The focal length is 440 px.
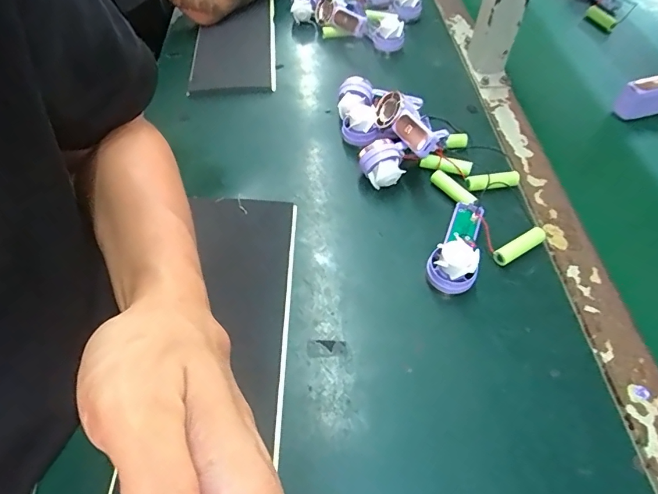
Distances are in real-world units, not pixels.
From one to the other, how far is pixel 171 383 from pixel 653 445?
0.322 m

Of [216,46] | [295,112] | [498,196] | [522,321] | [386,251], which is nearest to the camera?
[522,321]

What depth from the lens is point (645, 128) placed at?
55.6cm

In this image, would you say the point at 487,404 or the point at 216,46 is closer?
the point at 487,404

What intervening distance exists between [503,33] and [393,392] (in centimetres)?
48.2

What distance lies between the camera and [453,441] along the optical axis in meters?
0.311

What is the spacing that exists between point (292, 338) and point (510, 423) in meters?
0.168

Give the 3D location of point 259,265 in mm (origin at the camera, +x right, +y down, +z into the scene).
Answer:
(-61, 16, 383)

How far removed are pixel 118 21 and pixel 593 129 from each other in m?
0.581

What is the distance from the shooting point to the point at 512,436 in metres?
0.312

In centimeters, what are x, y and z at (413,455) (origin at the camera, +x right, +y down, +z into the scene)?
(5.8, 14.2, 30.5)

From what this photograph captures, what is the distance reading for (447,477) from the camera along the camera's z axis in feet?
0.975

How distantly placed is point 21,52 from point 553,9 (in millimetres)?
773

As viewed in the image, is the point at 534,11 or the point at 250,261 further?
the point at 534,11

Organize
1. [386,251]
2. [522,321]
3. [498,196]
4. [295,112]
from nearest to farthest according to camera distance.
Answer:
1. [522,321]
2. [386,251]
3. [498,196]
4. [295,112]

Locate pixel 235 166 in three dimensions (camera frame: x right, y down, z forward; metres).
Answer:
(-0.101, -0.086, 0.472)

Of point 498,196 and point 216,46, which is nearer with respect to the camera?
point 498,196

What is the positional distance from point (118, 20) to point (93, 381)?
0.263 m

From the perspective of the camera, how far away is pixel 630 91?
51.4 cm

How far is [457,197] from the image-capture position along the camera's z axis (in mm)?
439

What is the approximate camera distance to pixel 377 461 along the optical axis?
0.304 m

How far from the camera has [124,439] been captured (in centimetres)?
13.4

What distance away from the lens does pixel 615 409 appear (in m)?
0.322
